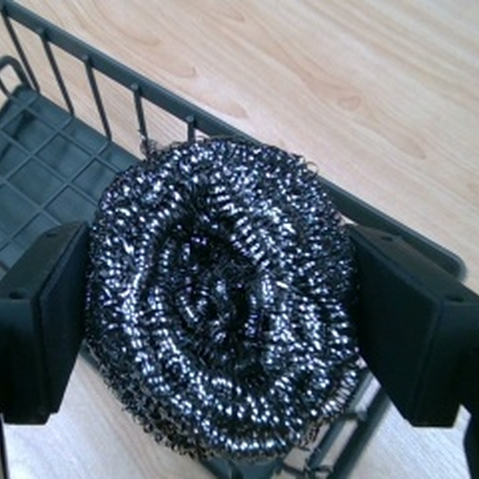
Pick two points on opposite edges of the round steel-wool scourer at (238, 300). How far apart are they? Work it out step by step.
Real size ~ 5.3 cm
Edge pixels: (88, 300), (352, 300)
Apparent size = 352 - 88 = 264 px
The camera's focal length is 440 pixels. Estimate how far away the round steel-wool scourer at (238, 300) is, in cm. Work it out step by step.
Depth = focal length * real size / apparent size = 440 * 5.3 / 264 = 8.8 cm
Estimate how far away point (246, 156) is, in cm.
9.0
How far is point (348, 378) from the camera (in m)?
0.081
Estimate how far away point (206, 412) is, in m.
0.076
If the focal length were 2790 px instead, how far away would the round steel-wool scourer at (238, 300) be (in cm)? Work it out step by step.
Depth = focal length * real size / apparent size = 2790 * 5.3 / 264 = 56.0 cm
